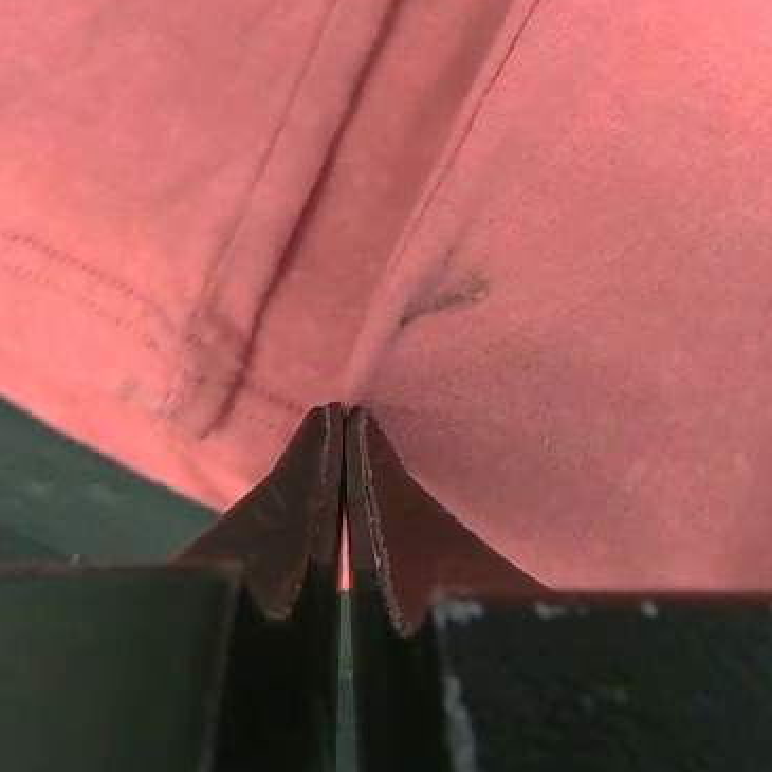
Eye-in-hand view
| TCP approach distance the red cloth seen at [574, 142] | 2.9 cm. |
| the red cloth horizontal offset from tool tip | 3.7 cm to the right. |
